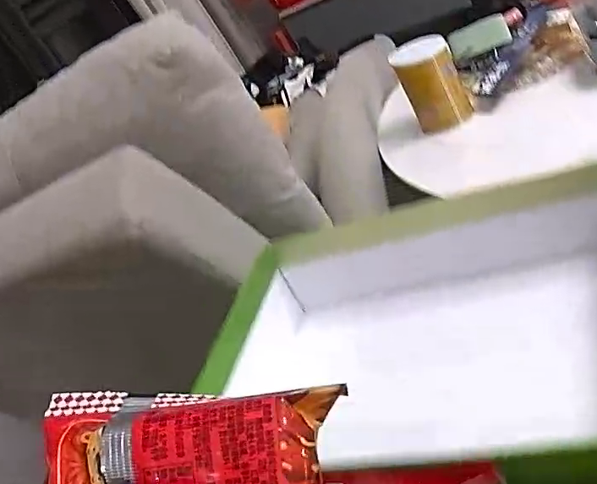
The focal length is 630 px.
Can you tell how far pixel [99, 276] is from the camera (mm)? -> 493mm
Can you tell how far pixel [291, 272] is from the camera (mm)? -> 476mm
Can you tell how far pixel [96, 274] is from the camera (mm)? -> 489mm
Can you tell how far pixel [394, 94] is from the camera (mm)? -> 1048mm
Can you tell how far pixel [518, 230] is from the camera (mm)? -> 400mm
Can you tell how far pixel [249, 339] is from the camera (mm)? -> 423mm
